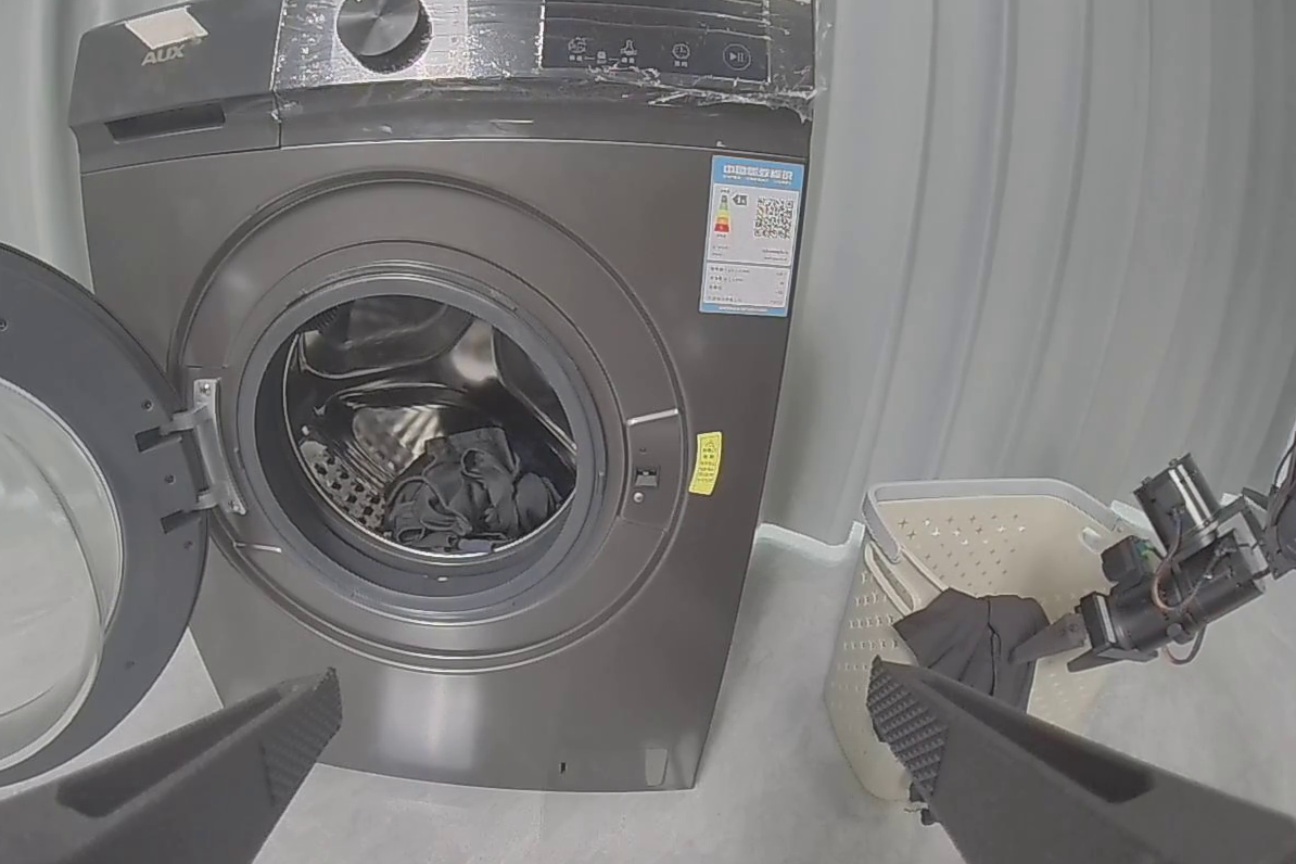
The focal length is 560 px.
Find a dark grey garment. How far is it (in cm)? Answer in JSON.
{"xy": [473, 492], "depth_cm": 59.2}
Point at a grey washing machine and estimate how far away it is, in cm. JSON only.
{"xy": [408, 393], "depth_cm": 73.4}
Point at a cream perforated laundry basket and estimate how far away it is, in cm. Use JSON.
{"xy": [1030, 537], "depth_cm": 71.3}
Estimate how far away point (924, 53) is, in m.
0.786
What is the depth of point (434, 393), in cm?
72.9
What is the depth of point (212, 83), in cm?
33.2
